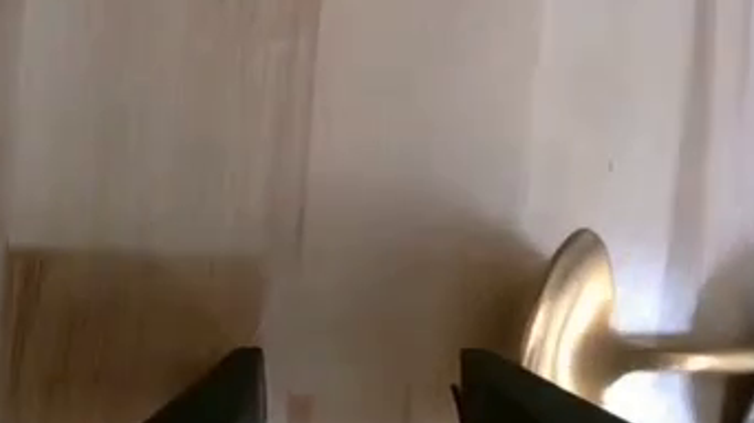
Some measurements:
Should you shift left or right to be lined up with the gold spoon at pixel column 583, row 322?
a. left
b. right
b
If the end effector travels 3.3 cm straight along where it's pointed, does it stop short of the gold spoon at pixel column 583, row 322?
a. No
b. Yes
a
